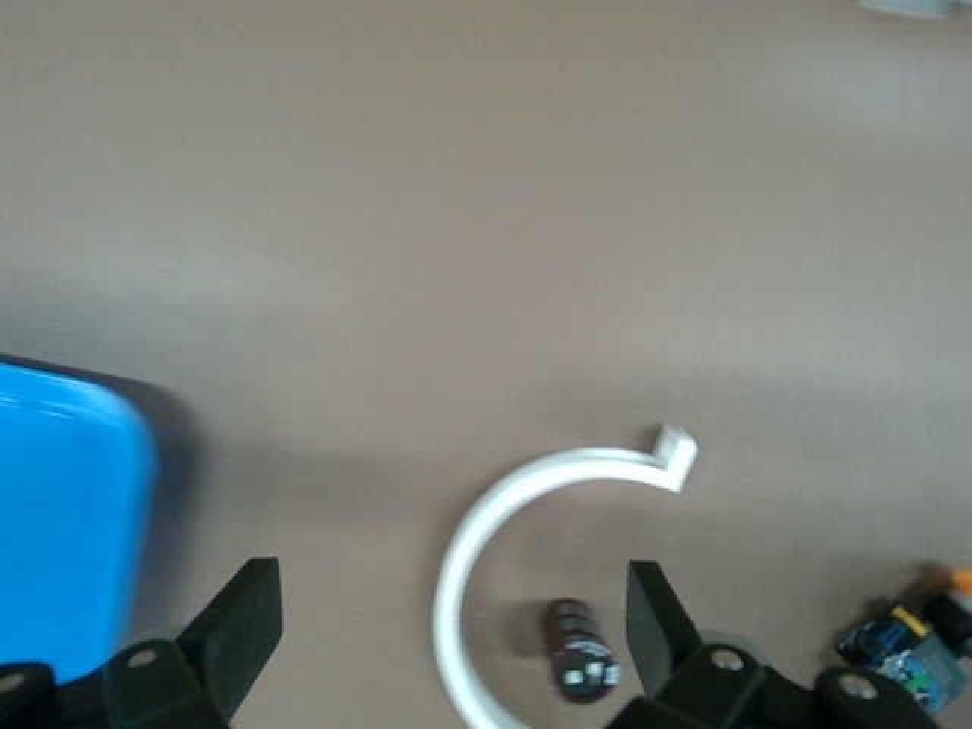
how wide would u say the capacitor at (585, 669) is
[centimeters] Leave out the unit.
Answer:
2.6
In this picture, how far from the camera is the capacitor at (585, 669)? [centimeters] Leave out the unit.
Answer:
25.3
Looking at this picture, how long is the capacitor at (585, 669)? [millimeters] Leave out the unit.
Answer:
51
